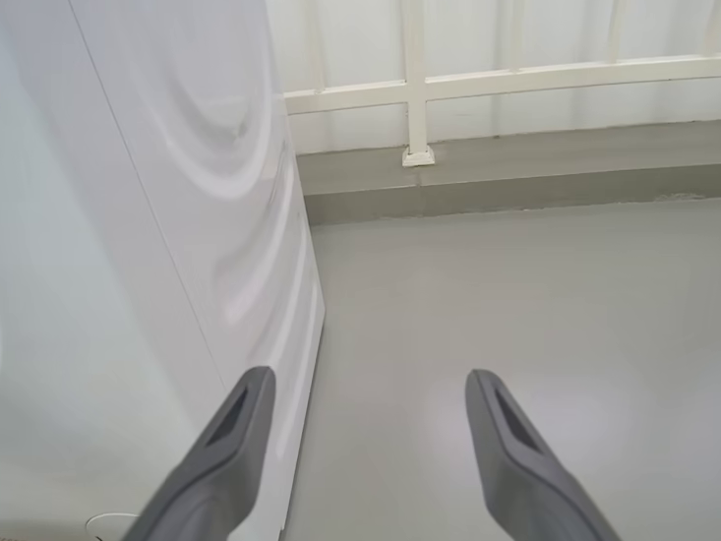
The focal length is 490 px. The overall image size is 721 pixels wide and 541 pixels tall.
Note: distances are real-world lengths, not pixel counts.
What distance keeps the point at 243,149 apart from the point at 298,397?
0.294m

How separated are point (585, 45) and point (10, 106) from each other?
102.5 cm

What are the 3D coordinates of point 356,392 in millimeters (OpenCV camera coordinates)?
(-5, 163, 629)

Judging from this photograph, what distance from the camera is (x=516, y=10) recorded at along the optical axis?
911mm

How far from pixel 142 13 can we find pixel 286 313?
0.336 meters

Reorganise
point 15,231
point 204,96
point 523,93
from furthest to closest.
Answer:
point 523,93 → point 204,96 → point 15,231

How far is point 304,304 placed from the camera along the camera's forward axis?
0.619 metres

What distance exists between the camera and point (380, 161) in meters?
1.085

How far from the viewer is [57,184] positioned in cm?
21.8

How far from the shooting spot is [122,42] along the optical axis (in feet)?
0.842

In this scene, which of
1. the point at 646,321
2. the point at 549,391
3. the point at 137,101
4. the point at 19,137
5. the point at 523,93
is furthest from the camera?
the point at 523,93

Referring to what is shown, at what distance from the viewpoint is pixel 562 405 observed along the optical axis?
1.873ft

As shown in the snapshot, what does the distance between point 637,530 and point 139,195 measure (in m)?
0.510

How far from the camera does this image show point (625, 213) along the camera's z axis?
0.922 m

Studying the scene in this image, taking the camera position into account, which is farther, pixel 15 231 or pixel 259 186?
pixel 259 186

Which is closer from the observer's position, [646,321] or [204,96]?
[204,96]

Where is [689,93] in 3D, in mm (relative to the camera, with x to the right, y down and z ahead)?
(712, -382, 1053)

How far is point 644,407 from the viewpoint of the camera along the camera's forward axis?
21.78 inches

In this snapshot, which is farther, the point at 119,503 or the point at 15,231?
the point at 119,503

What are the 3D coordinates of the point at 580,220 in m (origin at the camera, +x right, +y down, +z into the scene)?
(0.417, -0.093, 0.918)

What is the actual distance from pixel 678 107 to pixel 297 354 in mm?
1030

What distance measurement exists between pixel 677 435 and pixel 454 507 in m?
0.262

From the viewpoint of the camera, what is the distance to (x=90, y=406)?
12.05 inches
